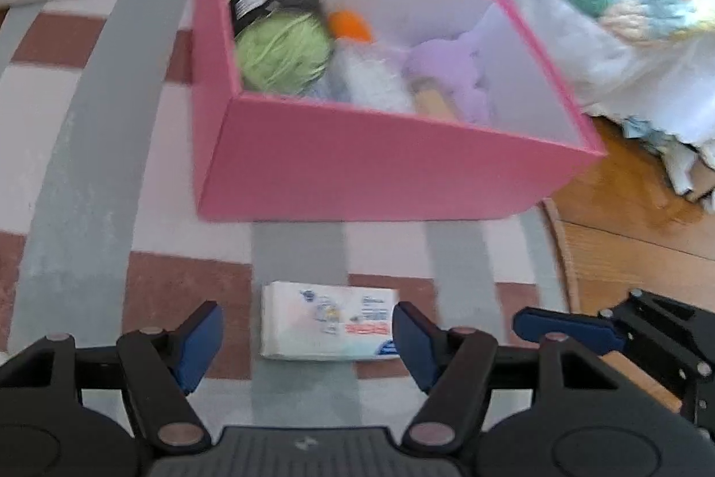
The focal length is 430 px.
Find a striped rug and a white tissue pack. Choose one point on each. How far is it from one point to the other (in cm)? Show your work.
Striped rug: pixel (41, 177), depth: about 22.2 cm
White tissue pack: pixel (327, 326), depth: about 22.0 cm
Gap in the image plane: about 18.8 cm
Depth gap = 22.2 - 22.0 = 0.2 cm
Straight-line distance = sqrt(gap in the image plane^2 + depth gap^2) = sqrt(18.8^2 + 0.2^2) = 18.8 cm
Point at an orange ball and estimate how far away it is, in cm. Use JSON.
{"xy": [351, 25], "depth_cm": 34.2}
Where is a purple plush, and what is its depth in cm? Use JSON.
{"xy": [453, 71], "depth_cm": 36.2}
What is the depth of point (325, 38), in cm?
25.6
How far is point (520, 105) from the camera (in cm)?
33.9
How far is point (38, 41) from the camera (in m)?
0.267
